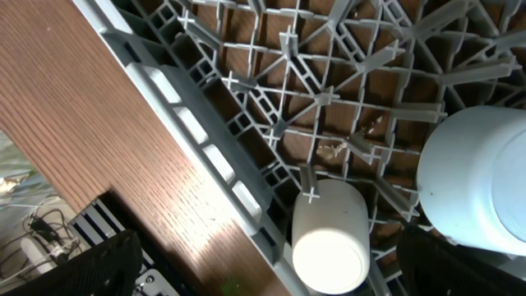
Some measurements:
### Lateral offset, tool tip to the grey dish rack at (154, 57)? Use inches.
The lateral offset of the grey dish rack at (154, 57) from the gripper fingertips is 4.0 inches left.

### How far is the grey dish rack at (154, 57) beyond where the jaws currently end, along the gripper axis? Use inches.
The remaining forward travel before the fingers are even with the grey dish rack at (154, 57) is 7.3 inches.

